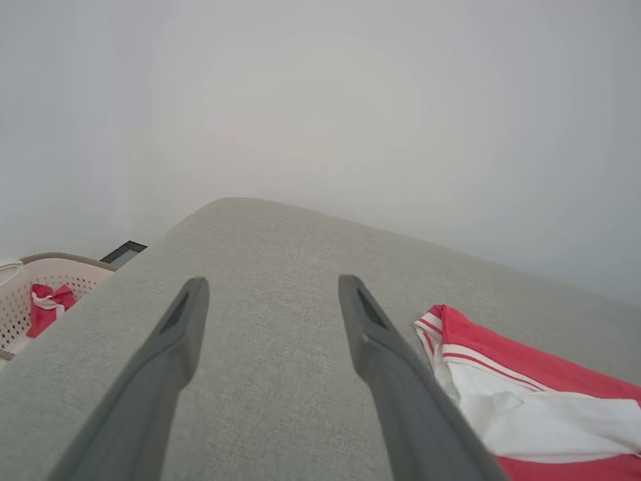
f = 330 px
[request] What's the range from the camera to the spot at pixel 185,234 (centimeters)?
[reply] About 43.2 centimeters
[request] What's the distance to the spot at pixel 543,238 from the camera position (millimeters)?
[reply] About 683 millimeters
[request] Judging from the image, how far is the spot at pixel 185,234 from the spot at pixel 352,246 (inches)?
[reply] About 9.1 inches
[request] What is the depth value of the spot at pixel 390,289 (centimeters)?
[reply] About 39.5 centimeters
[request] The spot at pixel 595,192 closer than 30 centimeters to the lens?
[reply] Nope
